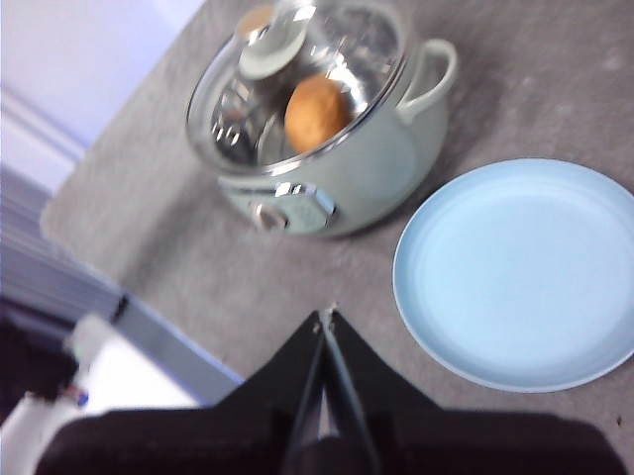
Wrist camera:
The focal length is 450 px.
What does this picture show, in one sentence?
It shows a countertop-like surface seen from above my gripper, with a pale cooking pot and a round light blue dish on it.
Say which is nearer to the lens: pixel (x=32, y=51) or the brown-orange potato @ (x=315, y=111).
The brown-orange potato @ (x=315, y=111).
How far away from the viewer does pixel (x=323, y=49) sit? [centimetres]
48.6 centimetres.
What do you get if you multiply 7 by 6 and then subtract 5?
You get 37.
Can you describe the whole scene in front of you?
I'm looking down at a speckled grey-brown surface with a pale cooking pot that has a dial on its front, and a light blue plate beside it. A rounded brown-orange item shows at the pot, along with clear glass. My dark gripper is at the bottom edge, and the background on the left is blurry.
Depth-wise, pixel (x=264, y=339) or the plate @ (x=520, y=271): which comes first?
The plate @ (x=520, y=271).
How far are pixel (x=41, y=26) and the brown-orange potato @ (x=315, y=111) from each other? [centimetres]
108.7 centimetres.
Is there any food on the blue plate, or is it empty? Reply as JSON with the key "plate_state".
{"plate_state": "empty"}
